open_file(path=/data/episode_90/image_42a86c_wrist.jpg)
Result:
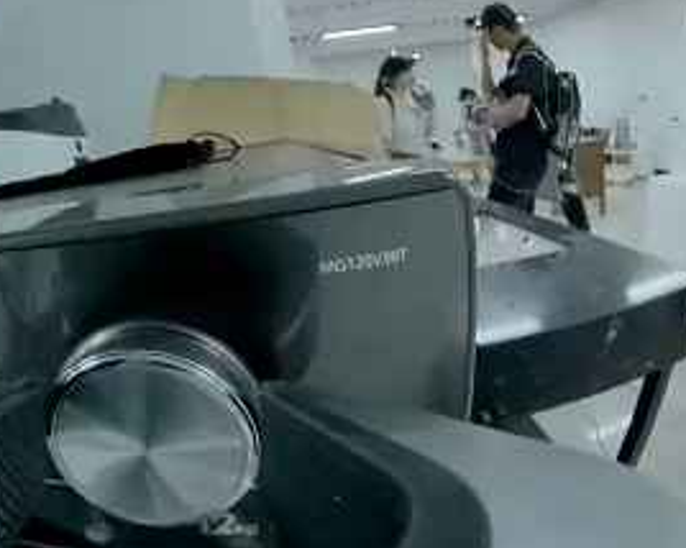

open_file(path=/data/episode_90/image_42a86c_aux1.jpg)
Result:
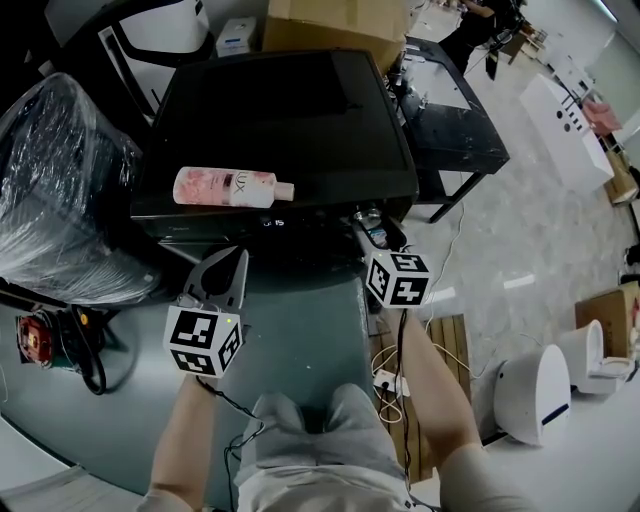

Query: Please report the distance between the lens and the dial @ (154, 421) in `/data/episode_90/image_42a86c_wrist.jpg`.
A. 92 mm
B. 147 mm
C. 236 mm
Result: A
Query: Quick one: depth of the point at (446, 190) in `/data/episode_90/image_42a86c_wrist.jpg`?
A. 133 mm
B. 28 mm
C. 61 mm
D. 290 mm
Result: A
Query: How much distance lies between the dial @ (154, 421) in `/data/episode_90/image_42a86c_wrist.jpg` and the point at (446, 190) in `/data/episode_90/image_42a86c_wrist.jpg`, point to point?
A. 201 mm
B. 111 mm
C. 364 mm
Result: B
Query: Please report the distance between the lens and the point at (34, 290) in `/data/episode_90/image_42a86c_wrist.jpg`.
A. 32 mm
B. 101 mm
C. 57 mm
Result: B
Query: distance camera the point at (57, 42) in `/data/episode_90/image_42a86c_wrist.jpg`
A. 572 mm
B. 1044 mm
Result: B
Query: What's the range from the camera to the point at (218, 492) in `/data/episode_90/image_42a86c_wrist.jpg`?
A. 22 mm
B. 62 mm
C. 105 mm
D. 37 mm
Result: C
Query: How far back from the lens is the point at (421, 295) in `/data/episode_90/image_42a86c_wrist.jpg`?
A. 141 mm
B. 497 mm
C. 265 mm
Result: A
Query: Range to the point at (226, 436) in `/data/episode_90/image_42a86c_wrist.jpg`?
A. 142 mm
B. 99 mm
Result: B
